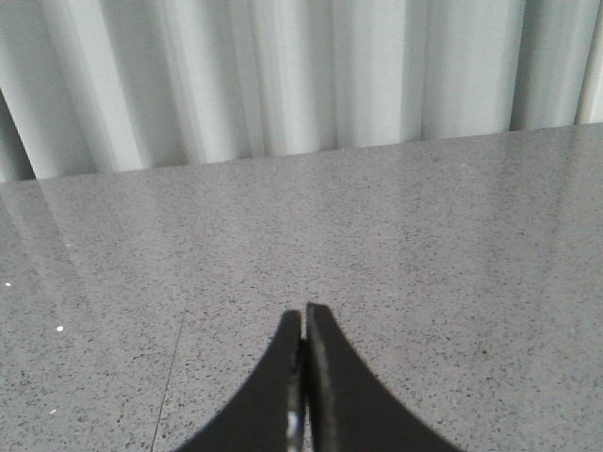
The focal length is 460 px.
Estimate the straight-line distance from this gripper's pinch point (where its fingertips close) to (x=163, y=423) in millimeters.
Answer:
250

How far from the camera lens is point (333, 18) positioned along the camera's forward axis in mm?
633

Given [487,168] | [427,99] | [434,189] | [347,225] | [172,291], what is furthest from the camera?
[427,99]

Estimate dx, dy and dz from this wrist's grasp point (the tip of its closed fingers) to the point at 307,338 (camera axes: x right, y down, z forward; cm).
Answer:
(-0.1, -0.6, -1.9)

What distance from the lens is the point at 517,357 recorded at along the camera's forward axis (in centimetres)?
34.3

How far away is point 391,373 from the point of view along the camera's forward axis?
1.113ft

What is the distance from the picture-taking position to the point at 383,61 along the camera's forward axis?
0.652 m

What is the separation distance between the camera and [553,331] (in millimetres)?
361

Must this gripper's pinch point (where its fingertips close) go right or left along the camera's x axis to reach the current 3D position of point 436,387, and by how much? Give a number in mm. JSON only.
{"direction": "right", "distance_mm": 93}

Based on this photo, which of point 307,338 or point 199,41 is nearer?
point 307,338

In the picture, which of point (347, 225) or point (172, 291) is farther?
point (347, 225)

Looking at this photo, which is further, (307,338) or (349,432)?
(307,338)

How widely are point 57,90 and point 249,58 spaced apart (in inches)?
11.01

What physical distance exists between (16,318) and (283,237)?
0.862ft

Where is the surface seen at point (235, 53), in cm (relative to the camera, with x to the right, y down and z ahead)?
(-8.8, -22.6, 65.0)

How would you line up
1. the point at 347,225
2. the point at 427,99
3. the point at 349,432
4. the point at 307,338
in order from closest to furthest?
the point at 349,432
the point at 307,338
the point at 347,225
the point at 427,99

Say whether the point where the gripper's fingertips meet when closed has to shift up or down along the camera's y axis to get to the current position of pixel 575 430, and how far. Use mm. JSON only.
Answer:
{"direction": "down", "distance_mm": 102}

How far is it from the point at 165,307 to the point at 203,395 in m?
0.112

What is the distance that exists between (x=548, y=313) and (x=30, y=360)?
1.385 feet

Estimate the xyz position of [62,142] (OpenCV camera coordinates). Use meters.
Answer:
(-0.353, -0.109, 0.701)

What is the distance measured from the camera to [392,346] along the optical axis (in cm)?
36.1

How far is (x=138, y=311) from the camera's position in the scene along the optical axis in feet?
1.385

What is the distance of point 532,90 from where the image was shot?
0.703 meters

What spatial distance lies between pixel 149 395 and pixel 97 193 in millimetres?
379

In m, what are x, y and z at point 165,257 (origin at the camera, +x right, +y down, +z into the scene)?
(-0.141, 0.045, 0.493)

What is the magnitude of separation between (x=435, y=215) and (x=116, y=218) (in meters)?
0.383

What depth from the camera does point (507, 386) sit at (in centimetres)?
32.3
